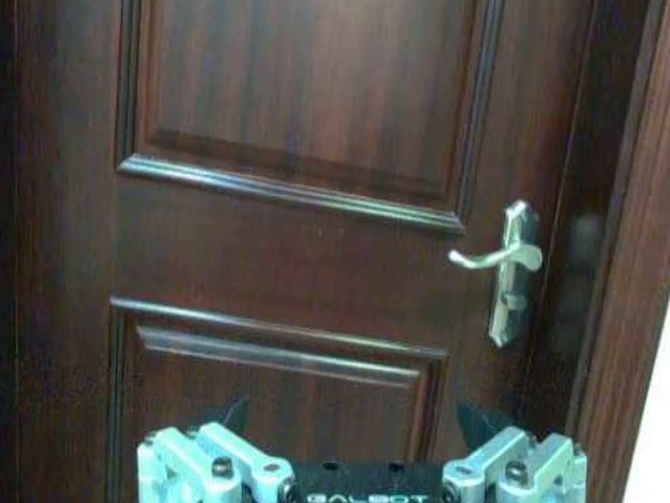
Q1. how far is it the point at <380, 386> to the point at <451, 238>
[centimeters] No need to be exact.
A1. approximately 18 centimeters

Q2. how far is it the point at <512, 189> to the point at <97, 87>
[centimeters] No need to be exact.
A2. approximately 54 centimeters

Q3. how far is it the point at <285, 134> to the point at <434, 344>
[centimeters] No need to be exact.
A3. approximately 30 centimeters

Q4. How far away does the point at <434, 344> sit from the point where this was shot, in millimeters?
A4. approximately 624 millimeters

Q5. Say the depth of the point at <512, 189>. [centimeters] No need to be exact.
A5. approximately 60 centimeters

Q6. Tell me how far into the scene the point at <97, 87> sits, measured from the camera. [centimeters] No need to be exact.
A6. approximately 55 centimeters

